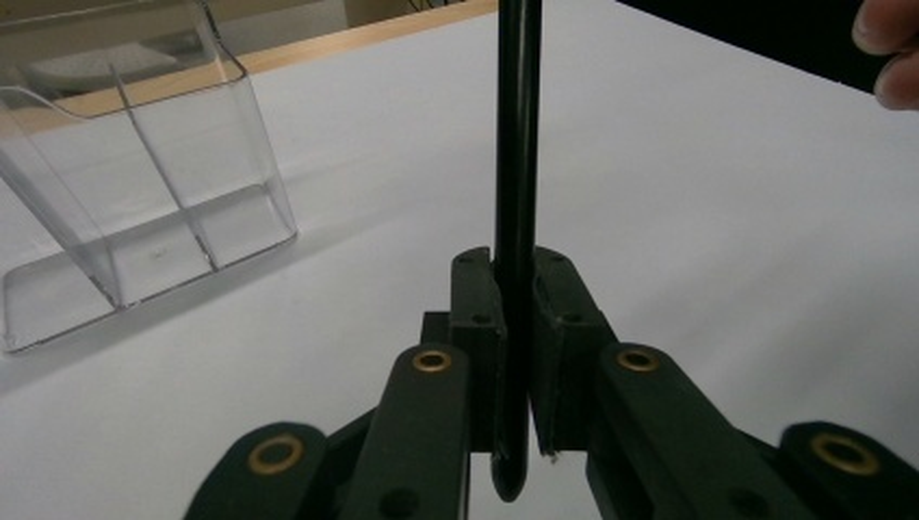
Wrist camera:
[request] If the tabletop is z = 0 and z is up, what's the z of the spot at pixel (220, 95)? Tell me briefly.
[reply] It's 8.2cm up.
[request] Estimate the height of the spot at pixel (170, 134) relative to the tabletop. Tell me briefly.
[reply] It's 7.3cm up.
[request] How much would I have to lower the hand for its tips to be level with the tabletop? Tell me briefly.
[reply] The drop is 8.0cm.
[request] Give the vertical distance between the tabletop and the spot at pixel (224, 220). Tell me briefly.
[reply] Its height is 2.8cm.
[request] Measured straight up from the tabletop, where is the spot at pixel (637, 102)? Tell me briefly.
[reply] Its height is 0.0cm.
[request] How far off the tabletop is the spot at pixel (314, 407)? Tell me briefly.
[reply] Its height is 0.0cm.
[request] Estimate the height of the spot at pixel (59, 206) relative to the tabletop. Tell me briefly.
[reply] It's 5.9cm up.
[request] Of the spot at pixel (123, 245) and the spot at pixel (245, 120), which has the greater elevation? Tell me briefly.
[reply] It's the spot at pixel (245, 120).
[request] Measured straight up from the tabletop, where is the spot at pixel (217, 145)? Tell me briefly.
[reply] It's 6.3cm up.
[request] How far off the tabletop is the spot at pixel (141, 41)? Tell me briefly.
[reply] Its height is 8.8cm.
